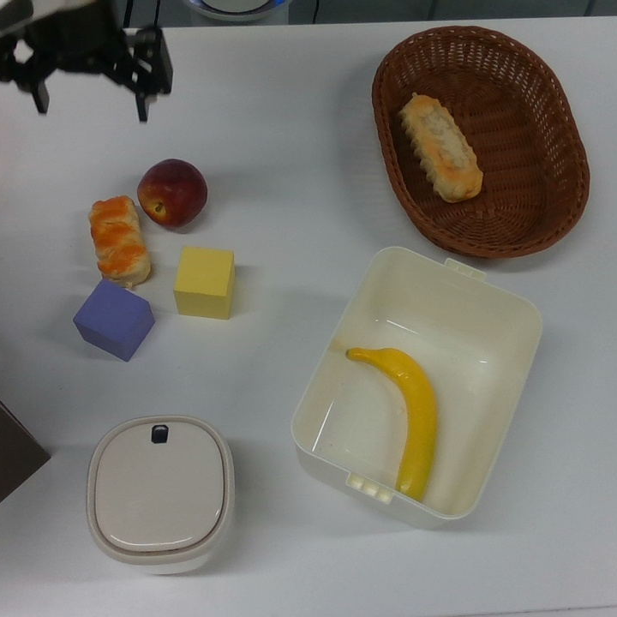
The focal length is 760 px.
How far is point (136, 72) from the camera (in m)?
0.688
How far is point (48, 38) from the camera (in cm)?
59.2
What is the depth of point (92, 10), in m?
0.580
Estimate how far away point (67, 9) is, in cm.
57.0
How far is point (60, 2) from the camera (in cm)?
54.9
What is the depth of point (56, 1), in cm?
54.5
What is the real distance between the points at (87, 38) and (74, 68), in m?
0.068
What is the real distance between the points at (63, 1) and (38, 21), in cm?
3.9
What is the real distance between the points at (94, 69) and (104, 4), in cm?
7.1
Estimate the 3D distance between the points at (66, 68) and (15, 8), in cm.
12.6
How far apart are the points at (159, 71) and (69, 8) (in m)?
0.103
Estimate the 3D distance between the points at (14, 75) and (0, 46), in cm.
4.3
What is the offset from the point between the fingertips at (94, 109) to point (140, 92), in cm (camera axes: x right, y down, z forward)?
5.2, -0.3, -4.3
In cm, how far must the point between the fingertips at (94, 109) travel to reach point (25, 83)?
7.0
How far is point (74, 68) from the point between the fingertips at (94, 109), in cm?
7.0
